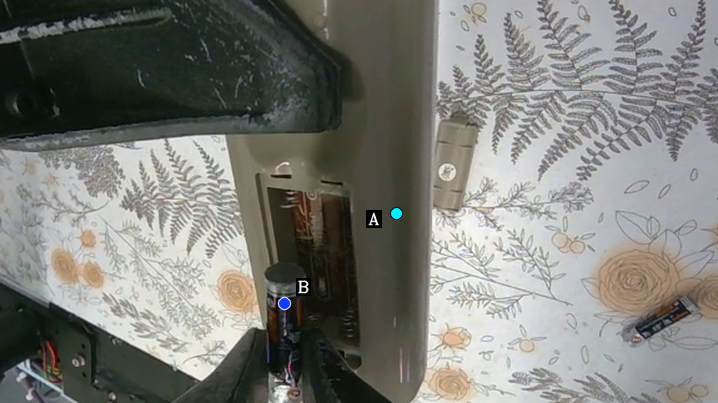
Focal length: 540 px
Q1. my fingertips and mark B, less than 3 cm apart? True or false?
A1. true

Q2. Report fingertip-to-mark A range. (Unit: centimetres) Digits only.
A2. 5.1

